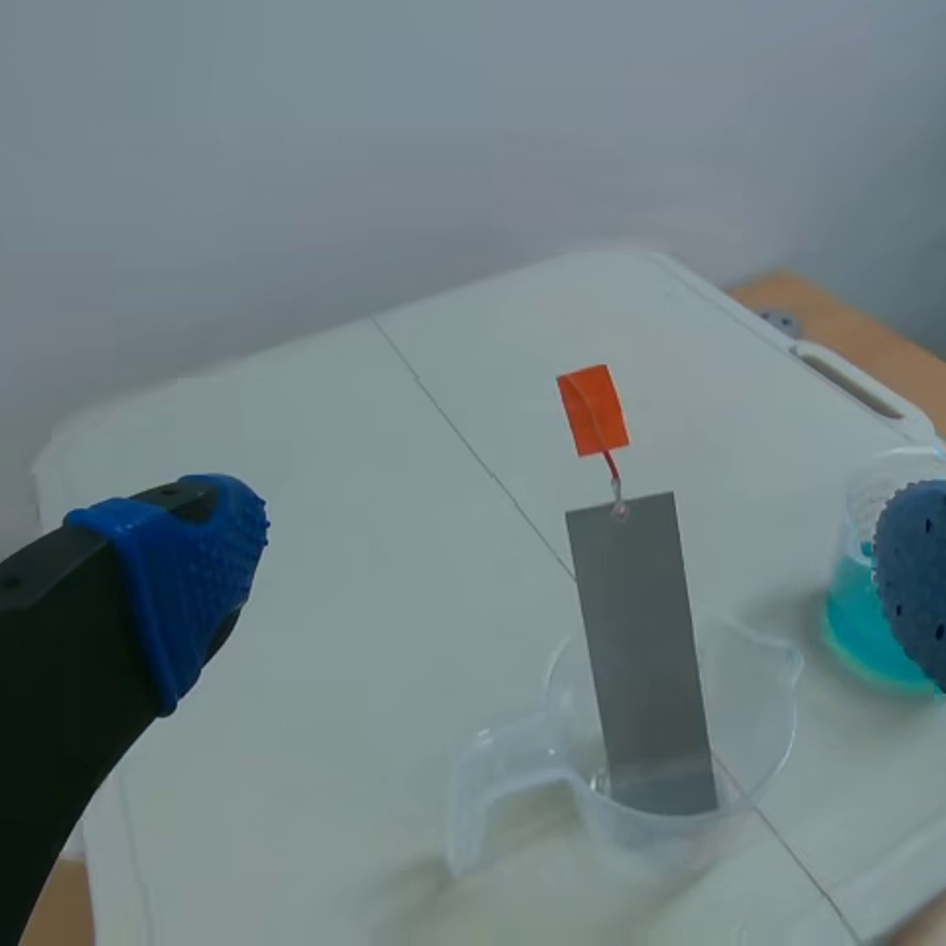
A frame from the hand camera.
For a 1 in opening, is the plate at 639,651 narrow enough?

No

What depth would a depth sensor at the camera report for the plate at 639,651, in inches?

12.8 in

